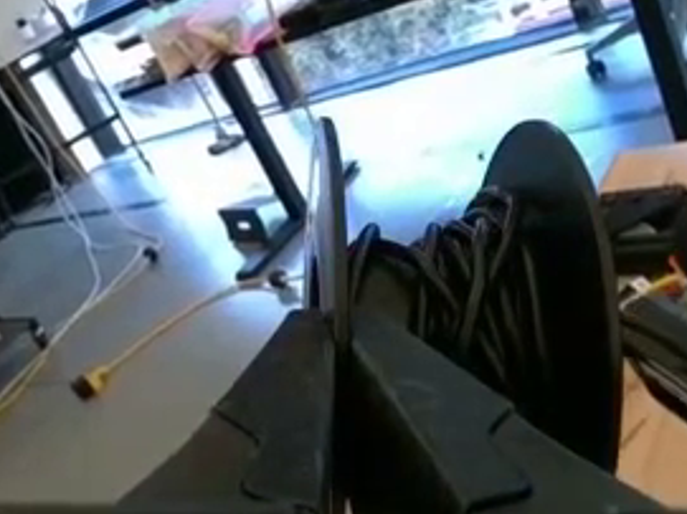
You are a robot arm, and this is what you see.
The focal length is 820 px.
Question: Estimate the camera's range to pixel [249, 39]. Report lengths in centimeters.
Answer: 220.2

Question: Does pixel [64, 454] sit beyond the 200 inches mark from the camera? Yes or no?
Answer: No

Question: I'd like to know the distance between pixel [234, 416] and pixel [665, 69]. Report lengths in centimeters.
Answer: 226.0

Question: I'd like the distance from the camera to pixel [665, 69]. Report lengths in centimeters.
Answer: 212.9

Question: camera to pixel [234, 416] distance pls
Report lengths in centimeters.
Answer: 7.3

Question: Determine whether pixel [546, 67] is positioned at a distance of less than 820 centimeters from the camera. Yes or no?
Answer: Yes

